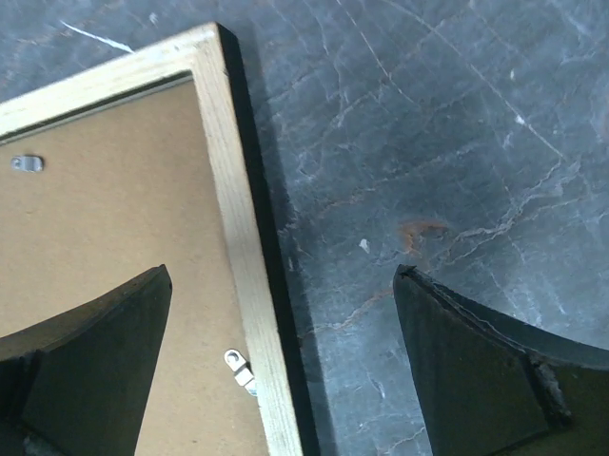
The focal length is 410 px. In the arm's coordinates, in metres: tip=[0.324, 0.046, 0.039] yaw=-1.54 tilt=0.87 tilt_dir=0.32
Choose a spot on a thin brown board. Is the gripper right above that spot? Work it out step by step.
Thin brown board: pixel (19, 242)
Where the gripper would land: (304, 264)
Gap right in the picture ≈ -0.168 m
Gap up in the picture ≈ 0.004 m
Picture right, in the arm's axes = (cos(yaw), sin(yaw)) = (cos(-1.54), sin(-1.54)) = (0.031, -1.000)
Picture up, in the arm's axes = (-sin(yaw), cos(yaw)) = (1.000, 0.031)
Move = gap right × picture right + gap up × picture up = -0.168 × (0.031, -1.000) + 0.004 × (1.000, 0.031) = (-0.001, 0.168) m
New position = tip + move = (0.324, 0.046) + (-0.001, 0.168) = (0.323, 0.214) m
Distance to move = √((-0.001)² + 0.168²) = 0.168 m
Lined up (within 0.02 m)? 0.168 ≥ 0.02, so no
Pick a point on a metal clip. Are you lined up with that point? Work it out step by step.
Metal clip: pixel (235, 360)
Where the gripper would land: (304, 264)
Gap right in the picture ≈ -0.033 m
Gap up in the picture ≈ -0.047 m
Picture right, in the arm's axes = (cos(yaw), sin(yaw)) = (cos(-1.54), sin(-1.54)) = (0.031, -1.000)
Picture up, in the arm's axes = (-sin(yaw), cos(yaw)) = (1.000, 0.031)
Move = gap right × picture right + gap up × picture up = -0.033 × (0.031, -1.000) + (-0.047) × (1.000, 0.031) = (-0.048, 0.032) m
New position = tip + move = (0.324, 0.046) + (-0.048, 0.032) = (0.276, 0.078) m
Distance to move = √((-0.048)² + 0.032²) = 0.058 m
Lined up (within 0.02 m)? 0.058 ≥ 0.02, so no
